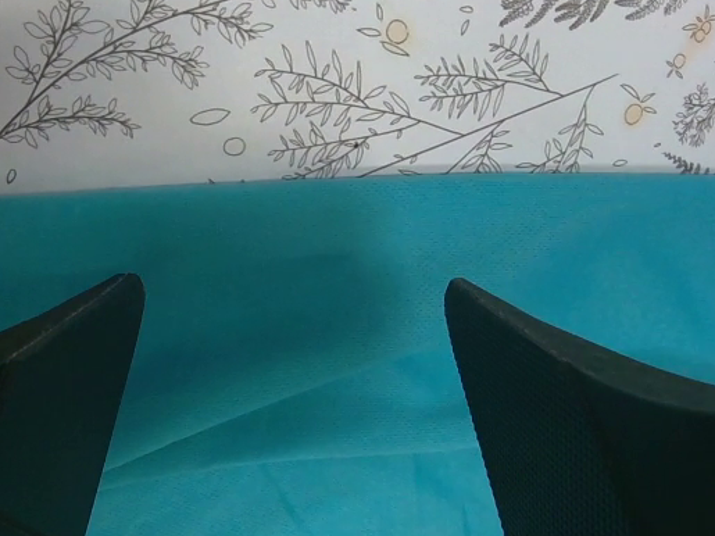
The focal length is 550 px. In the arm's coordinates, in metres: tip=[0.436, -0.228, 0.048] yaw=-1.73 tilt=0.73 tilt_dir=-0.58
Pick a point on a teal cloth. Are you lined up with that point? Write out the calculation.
Teal cloth: pixel (295, 415)
Where the gripper would land if it went straight down: (269, 269)
Offset right in the image ≈ 0.008 m
Offset up in the image ≈ -0.051 m
Image right, in the arm's axes = (cos(yaw), sin(yaw)) = (cos(-1.73), sin(-1.73)) = (-0.159, -0.987)
Image up, in the arm's axes = (-sin(yaw), cos(yaw)) = (0.987, -0.159)
Move = offset right * image right + offset up * image up = 0.008 * (-0.159, -0.987) + (-0.051) * (0.987, -0.159) = (-0.052, 0.000) m
New position = tip + move = (0.436, -0.228) + (-0.052, 0.000) = (0.384, -0.228) m
Length of the move = sqrt((-0.052)^2 + 0.000^2) = 0.052 m
Lined up (within 0.02 m)? 0.052 >= 0.02, so no
